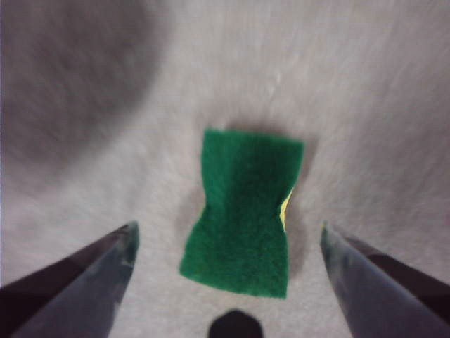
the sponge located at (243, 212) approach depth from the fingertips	6.0 cm
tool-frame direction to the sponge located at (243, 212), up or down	down
